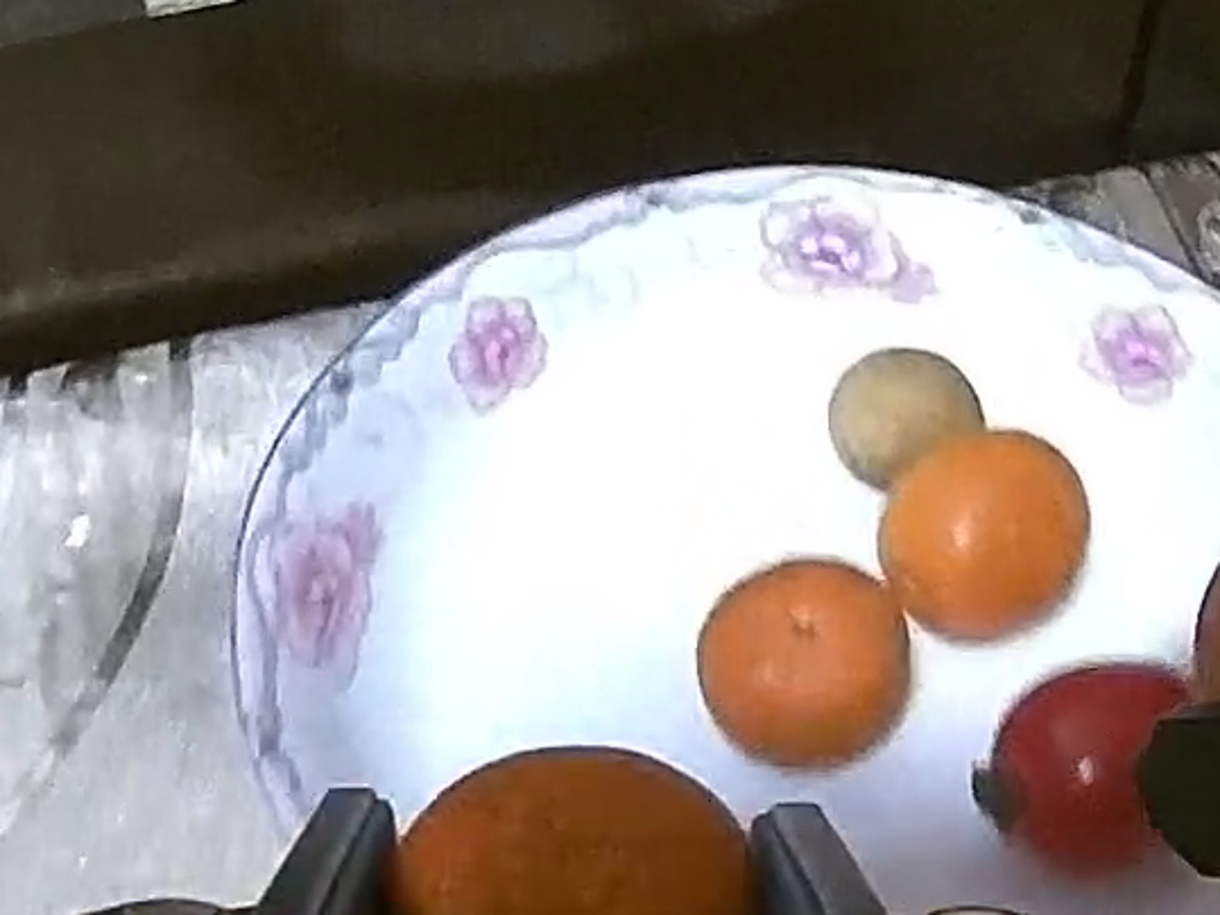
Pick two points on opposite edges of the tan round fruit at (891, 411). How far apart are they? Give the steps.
Actual span ≈ 2.4 cm
Opposite edges: (836, 448), (958, 369)
Span in the image = √((958 - 836)² + (448 - 369)²) = 145 px
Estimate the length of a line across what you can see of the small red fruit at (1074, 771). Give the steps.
Actual span ≈ 3.0 cm
Opposite edges: (1050, 871), (1100, 664)
Span in the image = √((1100 - 1050)² + (871 - 664)²) = 213 px
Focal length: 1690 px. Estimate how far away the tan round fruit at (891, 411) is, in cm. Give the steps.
Depth = focal length · actual span / span in the image = 1690 · 2.4 / 145 = 28.0 cm
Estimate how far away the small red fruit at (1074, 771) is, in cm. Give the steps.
Depth = focal length · actual span / span in the image = 1690 · 3.0 / 213 = 23.8 cm
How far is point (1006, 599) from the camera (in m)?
0.247
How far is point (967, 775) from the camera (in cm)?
24.5
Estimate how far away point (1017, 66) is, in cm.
32.8
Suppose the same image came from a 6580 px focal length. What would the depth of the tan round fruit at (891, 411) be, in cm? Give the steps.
Depth = focal length · actual span / span in the image = 6580 · 2.4 / 145 = 108.9 cm
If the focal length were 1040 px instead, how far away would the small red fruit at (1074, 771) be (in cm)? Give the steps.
Depth = focal length · actual span / span in the image = 1040 · 3.0 / 213 = 14.6 cm
